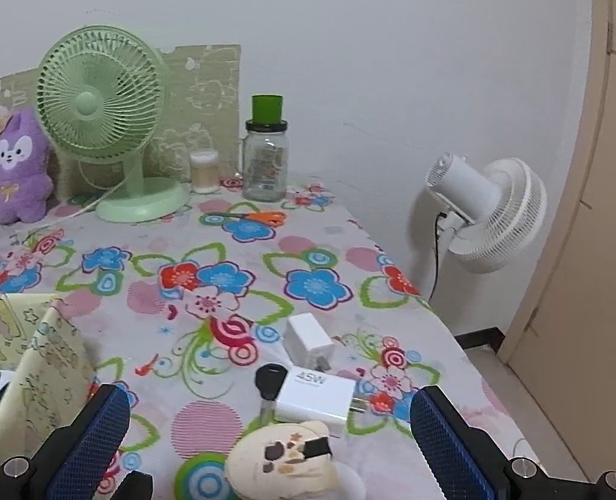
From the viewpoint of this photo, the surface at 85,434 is 3 inches away.
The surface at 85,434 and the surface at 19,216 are 26 inches apart.
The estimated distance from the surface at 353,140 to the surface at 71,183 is 24 inches.
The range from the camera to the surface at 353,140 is 31 inches.
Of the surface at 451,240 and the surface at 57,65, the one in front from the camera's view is the surface at 57,65.
